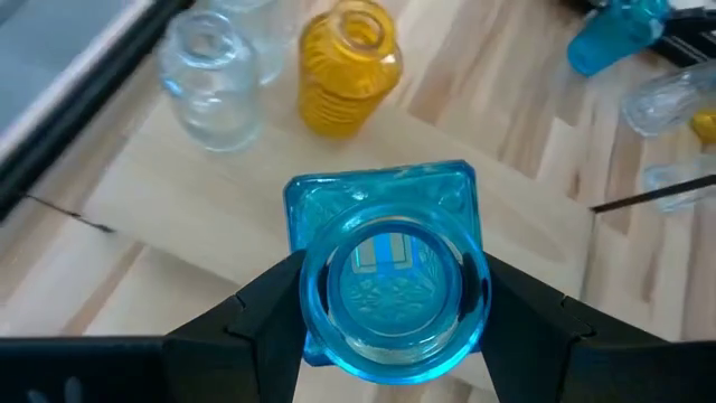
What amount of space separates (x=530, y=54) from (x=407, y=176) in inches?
17.88

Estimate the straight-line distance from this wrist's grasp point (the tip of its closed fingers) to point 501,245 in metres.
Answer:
0.25

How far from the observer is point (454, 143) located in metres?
0.34

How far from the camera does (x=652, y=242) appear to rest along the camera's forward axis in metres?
0.43

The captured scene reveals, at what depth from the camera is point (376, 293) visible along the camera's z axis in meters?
0.09

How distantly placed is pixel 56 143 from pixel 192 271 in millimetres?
149

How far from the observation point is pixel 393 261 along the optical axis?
0.09m

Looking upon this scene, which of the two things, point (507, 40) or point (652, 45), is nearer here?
point (507, 40)

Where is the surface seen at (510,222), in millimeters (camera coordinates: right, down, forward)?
(140, 16, 336)

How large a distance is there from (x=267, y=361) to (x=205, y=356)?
0.080 ft

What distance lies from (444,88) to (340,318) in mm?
381

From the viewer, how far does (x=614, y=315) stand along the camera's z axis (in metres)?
0.39

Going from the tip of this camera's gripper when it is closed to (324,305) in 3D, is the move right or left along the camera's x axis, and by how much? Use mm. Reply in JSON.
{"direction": "left", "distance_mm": 18}

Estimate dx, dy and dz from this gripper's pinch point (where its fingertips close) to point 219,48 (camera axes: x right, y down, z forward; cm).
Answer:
(-9.0, -10.8, 9.6)

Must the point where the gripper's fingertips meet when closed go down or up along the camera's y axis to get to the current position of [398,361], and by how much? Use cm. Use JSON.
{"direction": "down", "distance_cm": 1.7}

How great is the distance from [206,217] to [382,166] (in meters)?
0.15

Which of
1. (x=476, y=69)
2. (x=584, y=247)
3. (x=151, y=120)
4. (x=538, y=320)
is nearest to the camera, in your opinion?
(x=538, y=320)

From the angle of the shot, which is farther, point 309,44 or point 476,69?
point 476,69

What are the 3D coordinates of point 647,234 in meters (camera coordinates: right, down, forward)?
(0.348, 0.036, 0.434)

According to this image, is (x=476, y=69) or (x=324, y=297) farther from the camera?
(x=476, y=69)

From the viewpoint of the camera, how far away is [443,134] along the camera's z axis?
34.2 centimetres

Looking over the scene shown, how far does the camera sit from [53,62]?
1.019 ft

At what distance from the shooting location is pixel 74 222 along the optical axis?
28.5 centimetres

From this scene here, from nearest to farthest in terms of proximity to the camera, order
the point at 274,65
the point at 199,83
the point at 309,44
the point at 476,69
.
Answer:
the point at 199,83, the point at 309,44, the point at 274,65, the point at 476,69

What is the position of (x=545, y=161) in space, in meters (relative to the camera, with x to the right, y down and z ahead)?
(0.218, -0.050, 0.425)

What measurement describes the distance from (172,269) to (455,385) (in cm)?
26.8

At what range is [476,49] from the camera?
44.3 centimetres
